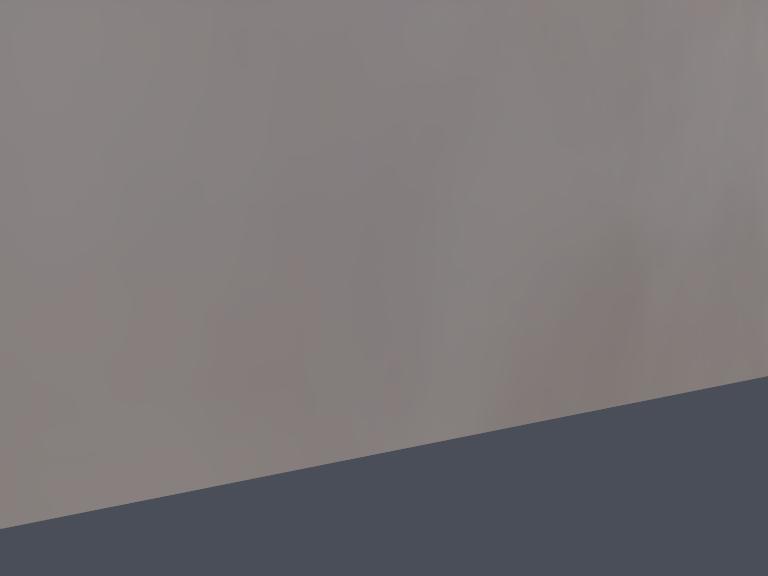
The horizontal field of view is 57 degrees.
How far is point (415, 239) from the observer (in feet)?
1.17

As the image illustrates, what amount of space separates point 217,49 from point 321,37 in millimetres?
55

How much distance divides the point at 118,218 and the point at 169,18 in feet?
0.24

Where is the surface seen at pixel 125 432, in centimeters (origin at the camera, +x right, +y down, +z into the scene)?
(-9.0, 5.0, 24.5)

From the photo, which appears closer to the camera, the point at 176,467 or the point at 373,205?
the point at 176,467

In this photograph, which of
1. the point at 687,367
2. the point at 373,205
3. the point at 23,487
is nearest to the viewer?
the point at 23,487

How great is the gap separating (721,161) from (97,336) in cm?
68.5

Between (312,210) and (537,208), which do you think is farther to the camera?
(537,208)

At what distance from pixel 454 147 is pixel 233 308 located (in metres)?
0.16

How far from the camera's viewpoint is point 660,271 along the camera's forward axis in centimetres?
62.7

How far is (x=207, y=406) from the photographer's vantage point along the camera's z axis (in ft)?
0.89

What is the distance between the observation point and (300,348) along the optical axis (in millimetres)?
304

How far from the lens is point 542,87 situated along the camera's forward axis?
17.33 inches

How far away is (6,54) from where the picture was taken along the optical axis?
0.20 m

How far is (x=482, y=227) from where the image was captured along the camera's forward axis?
403 millimetres

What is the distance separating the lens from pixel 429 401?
38.0cm

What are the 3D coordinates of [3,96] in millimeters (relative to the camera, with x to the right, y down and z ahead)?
(-111, -56, 206)

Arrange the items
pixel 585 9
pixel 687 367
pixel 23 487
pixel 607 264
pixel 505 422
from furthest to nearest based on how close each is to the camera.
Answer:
pixel 687 367
pixel 607 264
pixel 585 9
pixel 505 422
pixel 23 487

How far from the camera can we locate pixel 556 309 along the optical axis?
0.48 meters

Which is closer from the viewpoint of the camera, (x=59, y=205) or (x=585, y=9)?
(x=59, y=205)

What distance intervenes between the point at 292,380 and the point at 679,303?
49.2 cm

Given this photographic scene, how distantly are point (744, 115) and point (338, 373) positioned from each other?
0.66m

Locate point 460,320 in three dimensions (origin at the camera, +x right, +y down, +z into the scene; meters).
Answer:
(0.043, 0.018, 0.395)
